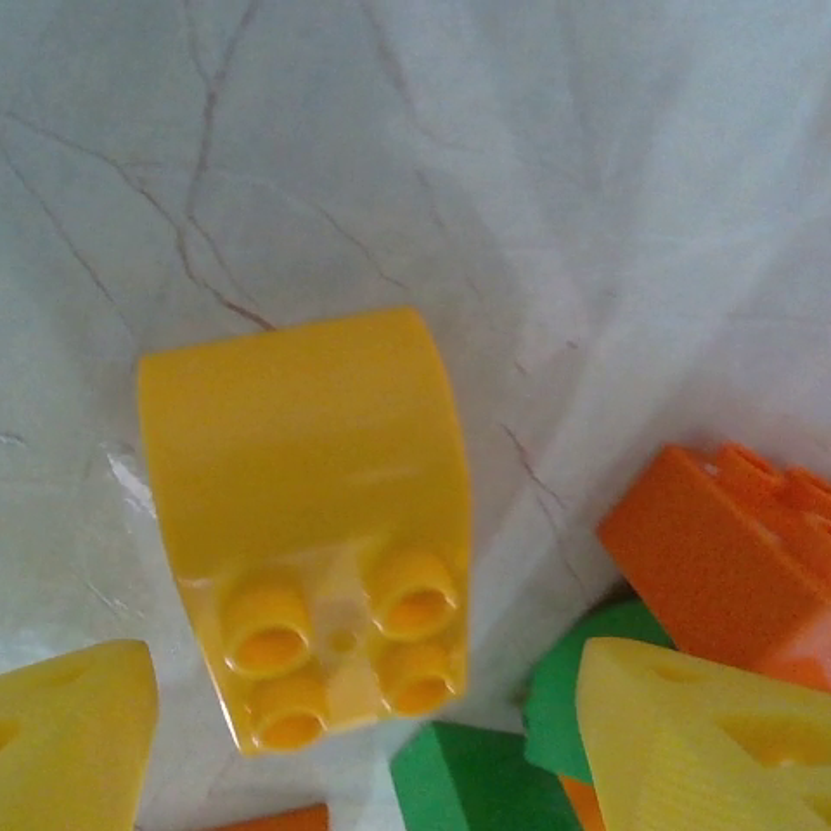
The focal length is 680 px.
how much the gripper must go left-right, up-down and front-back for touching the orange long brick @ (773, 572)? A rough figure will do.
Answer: right: 5 cm, up: 2 cm, back: 0 cm
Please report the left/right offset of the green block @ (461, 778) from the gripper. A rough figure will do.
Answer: right: 2 cm
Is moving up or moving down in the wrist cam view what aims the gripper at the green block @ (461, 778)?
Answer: down
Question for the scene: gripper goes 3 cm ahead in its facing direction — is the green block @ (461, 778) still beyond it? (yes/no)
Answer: no
